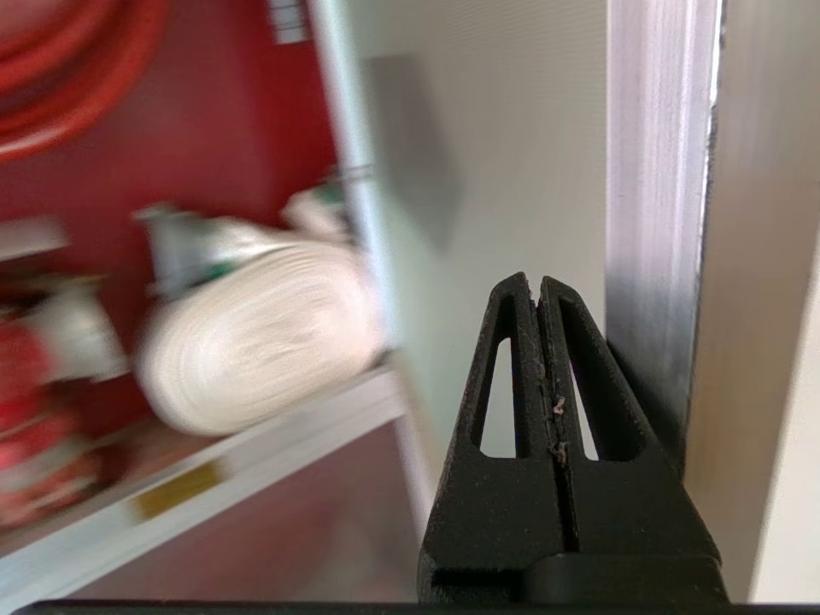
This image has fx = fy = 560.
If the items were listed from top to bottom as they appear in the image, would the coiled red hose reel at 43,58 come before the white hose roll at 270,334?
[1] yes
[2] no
1
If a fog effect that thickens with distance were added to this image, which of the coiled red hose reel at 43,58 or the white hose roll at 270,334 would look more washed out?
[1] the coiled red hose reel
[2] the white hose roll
2
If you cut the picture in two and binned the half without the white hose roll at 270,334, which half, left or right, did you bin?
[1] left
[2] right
2
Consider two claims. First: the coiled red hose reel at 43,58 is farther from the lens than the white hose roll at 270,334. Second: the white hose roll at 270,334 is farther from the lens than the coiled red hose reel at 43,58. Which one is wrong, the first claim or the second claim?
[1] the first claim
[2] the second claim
1
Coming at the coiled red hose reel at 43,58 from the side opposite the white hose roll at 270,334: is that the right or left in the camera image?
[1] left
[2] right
1
